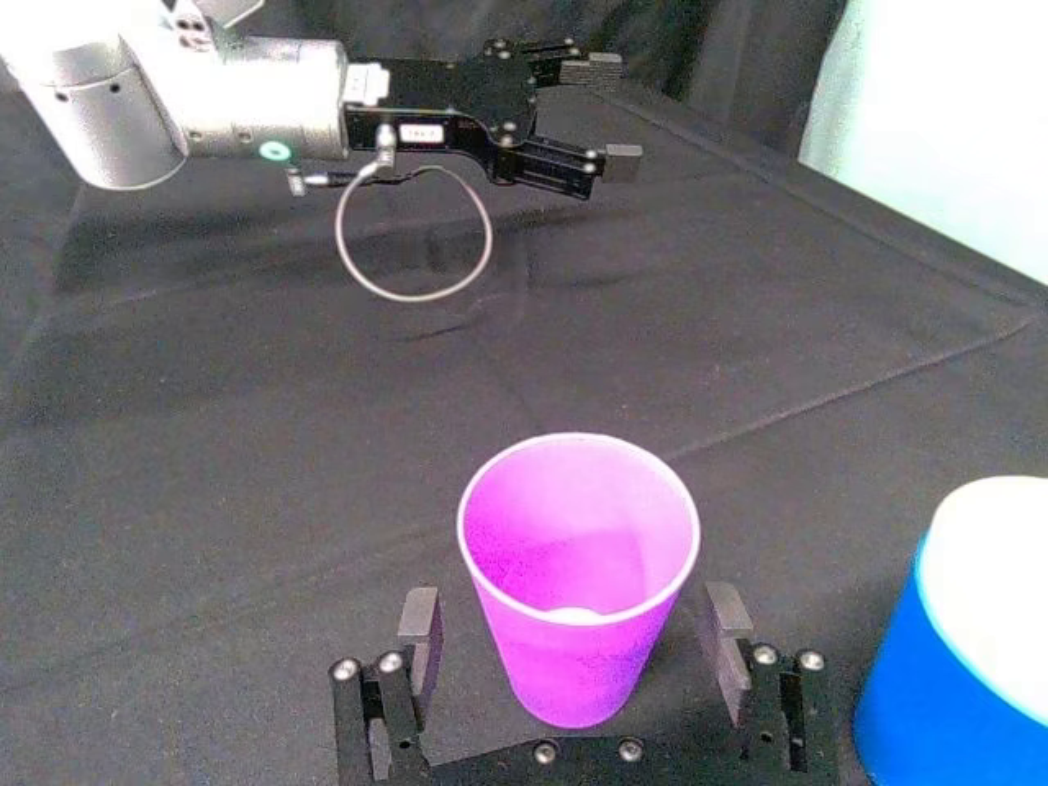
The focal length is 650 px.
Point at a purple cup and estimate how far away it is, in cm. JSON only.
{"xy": [577, 523], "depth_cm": 21.5}
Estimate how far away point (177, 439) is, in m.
0.317
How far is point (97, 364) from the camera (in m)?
0.364
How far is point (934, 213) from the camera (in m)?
0.748
